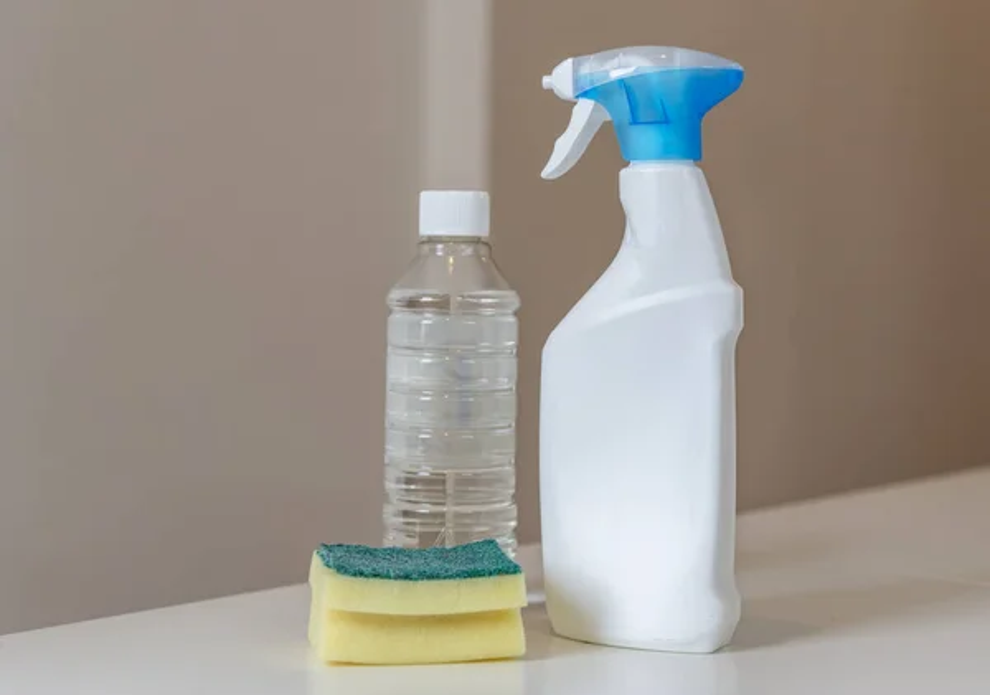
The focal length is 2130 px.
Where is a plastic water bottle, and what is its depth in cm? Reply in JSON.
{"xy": [451, 383], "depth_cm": 110.8}
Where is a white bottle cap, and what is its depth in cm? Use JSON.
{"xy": [452, 213], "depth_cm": 101.1}
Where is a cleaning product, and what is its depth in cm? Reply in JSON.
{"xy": [644, 375], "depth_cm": 92.9}
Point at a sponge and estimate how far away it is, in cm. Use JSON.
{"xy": [416, 605], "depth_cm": 89.0}
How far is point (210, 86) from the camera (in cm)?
128.0
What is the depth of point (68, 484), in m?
1.22
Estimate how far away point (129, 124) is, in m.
1.24
